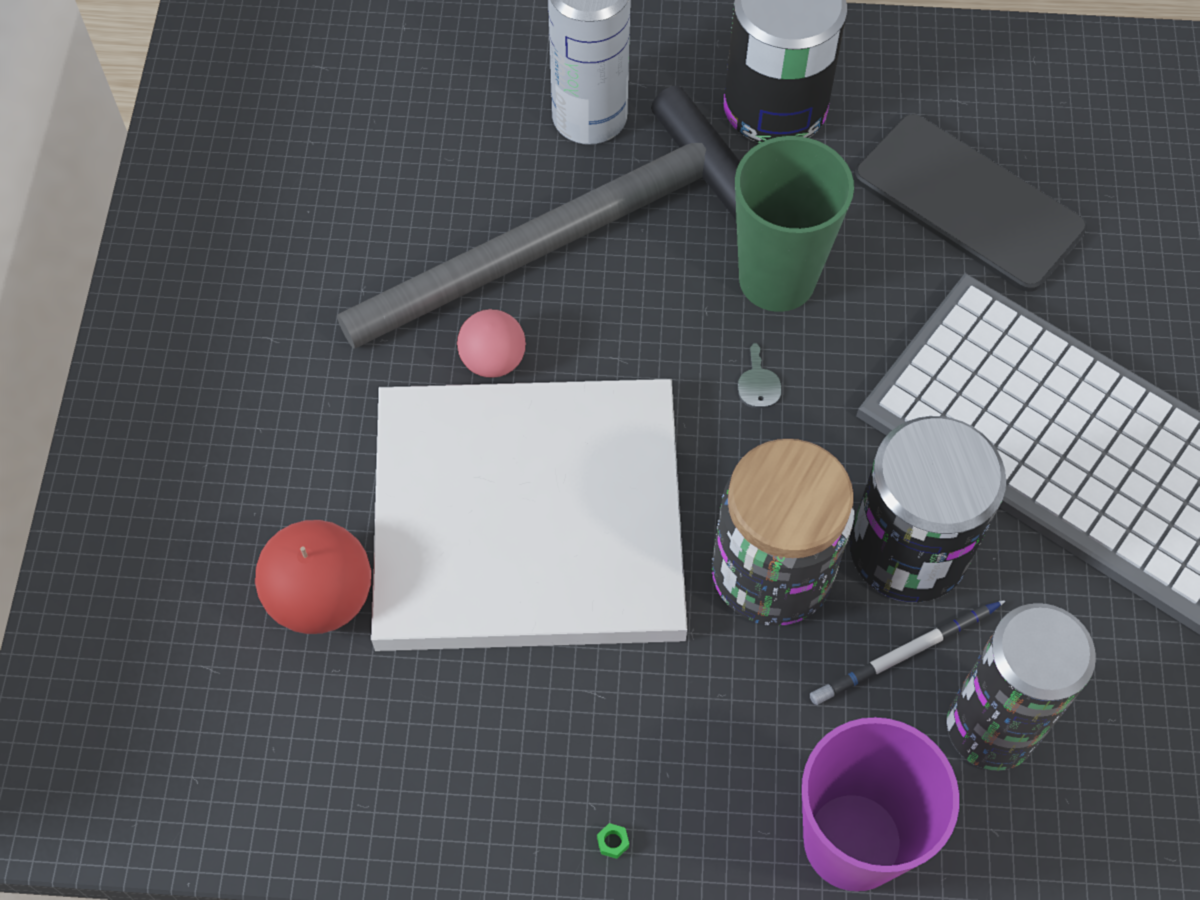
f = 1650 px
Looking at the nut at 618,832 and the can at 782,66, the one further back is the can.
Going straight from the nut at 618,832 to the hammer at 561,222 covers 40.8 cm.
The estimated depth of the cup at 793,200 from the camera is 108.2 cm.
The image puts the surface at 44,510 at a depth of 103.6 cm.
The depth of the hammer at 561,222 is 110.7 cm.
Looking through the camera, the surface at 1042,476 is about 103.3 cm away.
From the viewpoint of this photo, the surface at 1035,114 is 118.1 cm away.
